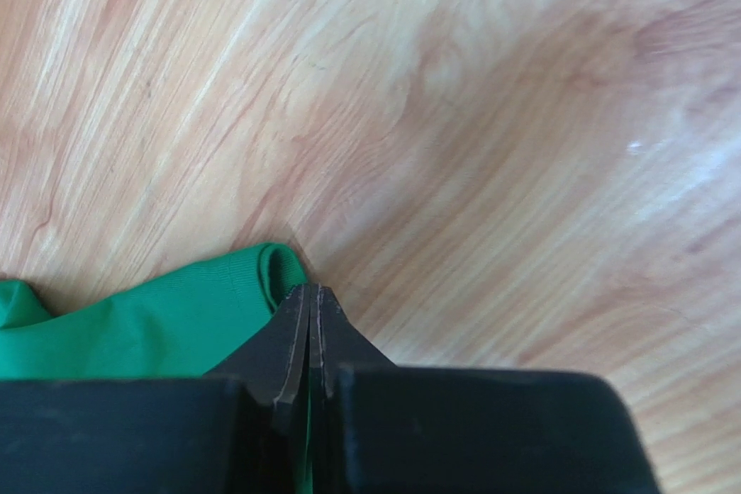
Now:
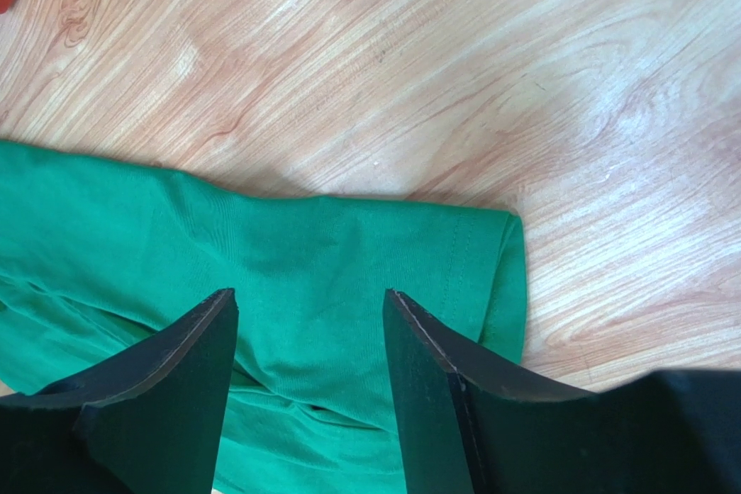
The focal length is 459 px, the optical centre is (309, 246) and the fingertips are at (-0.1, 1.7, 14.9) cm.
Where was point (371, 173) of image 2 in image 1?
[186, 230]
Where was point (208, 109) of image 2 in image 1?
[22, 202]
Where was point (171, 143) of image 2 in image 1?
[6, 249]
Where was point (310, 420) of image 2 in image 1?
out of view
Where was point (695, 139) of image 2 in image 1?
[528, 73]
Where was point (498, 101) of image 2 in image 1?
[280, 101]
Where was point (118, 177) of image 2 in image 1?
out of view
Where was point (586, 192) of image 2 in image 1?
[424, 185]
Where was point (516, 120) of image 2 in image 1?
[308, 118]
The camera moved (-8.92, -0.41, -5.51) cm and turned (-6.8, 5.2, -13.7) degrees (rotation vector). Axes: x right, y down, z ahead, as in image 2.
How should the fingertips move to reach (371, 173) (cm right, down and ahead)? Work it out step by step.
Match in image 1: (186, 230)
Lens distortion: small
Without the rotation = (186, 230) rotated by (6.8, -5.2, 13.7) degrees = (153, 139)
Parallax in x = 153 − 371 = -218 px
Pixels from centre = 153 − 309 = -156 px
Depth = (focal length × move right − pixels from centre × move ahead) ÷ parallax = (459 × (-8.92) − (-156) × (-5.51)) ÷ (-218) = (-4094.28 − 859.56) ÷ (-218) = -4953.84 ÷ (-218) = 22.7 cm
Right of the camera = (x − centre x) × depth ÷ focal length = (371 − 309) × 22.7 ÷ 459 = 3.1 cm
Down from the camera = (y − centre y) × depth ÷ focal length = (173 − 246) × 22.7 ÷ 459 = -3.6 cm
From the fingertips = (right, down, depth) − fingertips = (3.1, -3.6, 22.7) − (-0.1, 1.7, 14.9) = (3.2, -5.3, 7.8) cm
Between the fingers? no
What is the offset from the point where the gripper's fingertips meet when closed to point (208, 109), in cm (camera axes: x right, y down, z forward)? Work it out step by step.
Match in image 1: (22, 202)
Lens distortion: small
Without the rotation = (22, 202) rotated by (6.8, -5.2, 13.7) degrees = (-21, 63)
Parallax in x = -21 − 208 = -229 px
Pixels from centre = -21 − 309 = -330 px
Depth = (focal length × move right − pixels from centre × move ahead) ÷ parallax = (459 × (-8.92) − (-330) × (-5.51)) ÷ (-229) = (-4094.28 − 1818.3) ÷ (-229) = -5912.58 ÷ (-229) = 25.8 cm
Right of the camera = (x − centre x) × depth ÷ focal length = (208 − 309) × 25.8 ÷ 459 = -5.7 cm
Down from the camera = (y − centre y) × depth ÷ focal length = (109 − 246) × 25.8 ÷ 459 = -7.7 cm
From the fingertips = (right, down, depth) − fingertips = (-5.7, -7.7, 25.8) − (-0.1, 1.7, 14.9) = (-5.6, -9.4, 10.9) cm
Between the fingers? no
